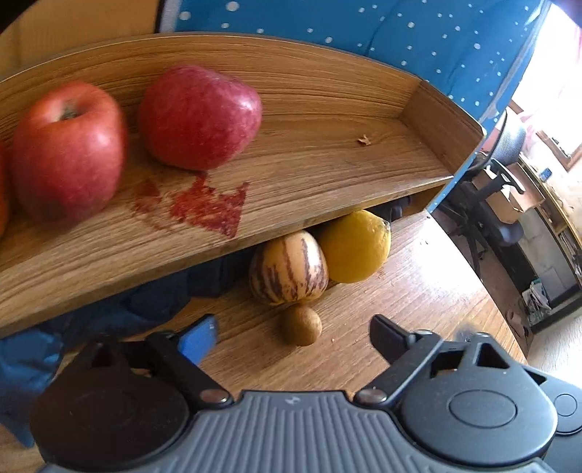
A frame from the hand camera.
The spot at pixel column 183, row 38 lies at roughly 110 mm from the camera.
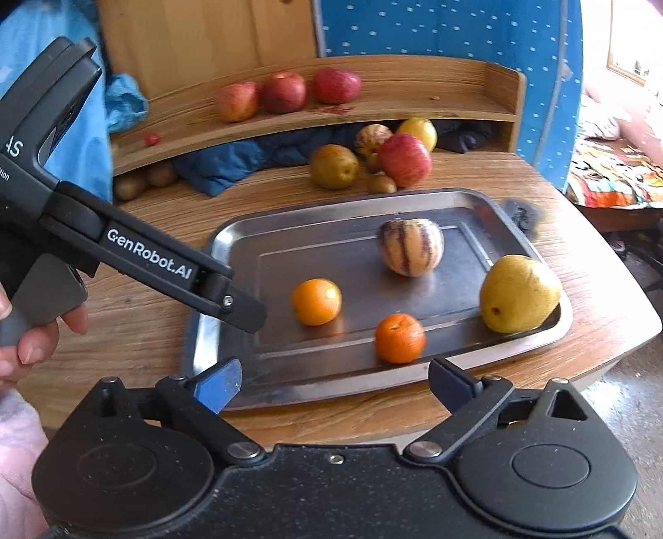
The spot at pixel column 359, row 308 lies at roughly 235 mm from the camera.
